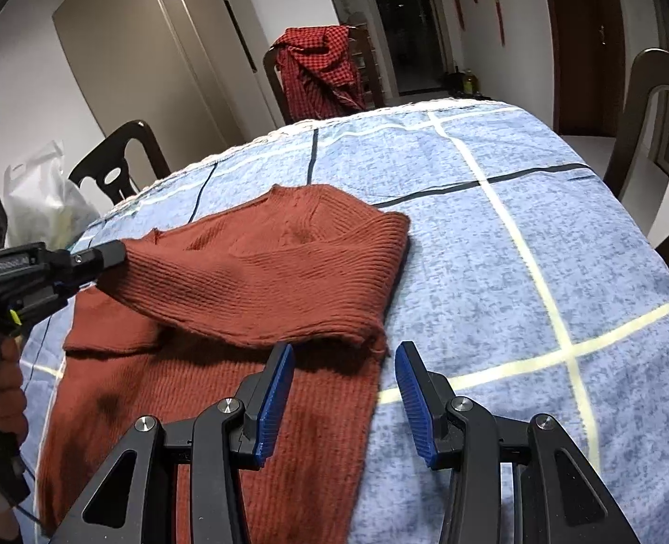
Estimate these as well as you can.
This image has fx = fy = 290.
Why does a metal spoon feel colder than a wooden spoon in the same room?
Metal conducts heat away from your hand faster than wood does.
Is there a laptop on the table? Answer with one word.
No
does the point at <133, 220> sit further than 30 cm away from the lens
yes
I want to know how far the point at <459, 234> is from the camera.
The point at <459, 234> sits about 19 cm away.
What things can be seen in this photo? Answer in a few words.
Rust-red ribbed top, table, blue tablecloth, chairs, checked cloth, white plastic bag, grippers, doors
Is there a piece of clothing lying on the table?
Yes, a ribbed top is lying on the table.
